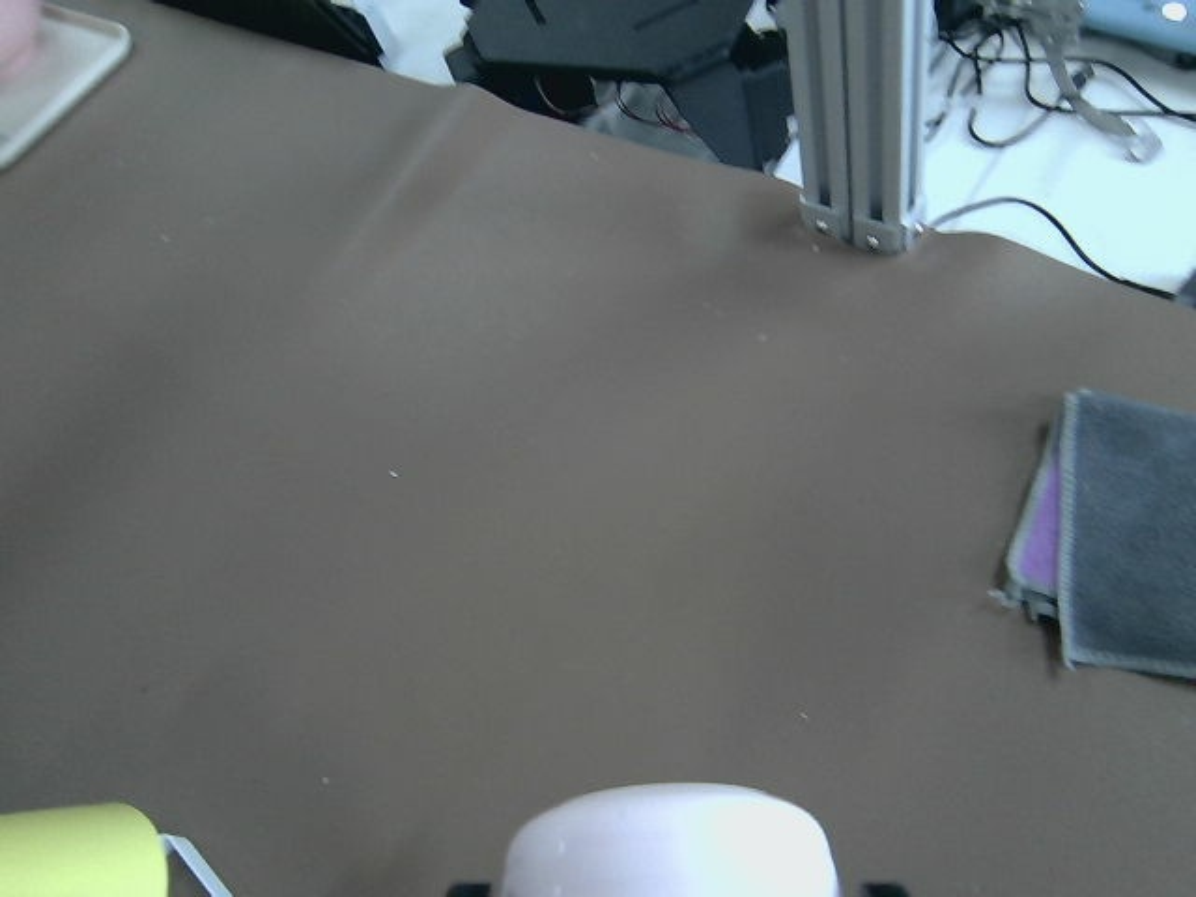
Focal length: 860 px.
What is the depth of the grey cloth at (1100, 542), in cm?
41.9
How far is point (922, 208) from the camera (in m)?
0.49
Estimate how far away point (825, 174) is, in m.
0.49
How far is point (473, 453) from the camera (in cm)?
52.7
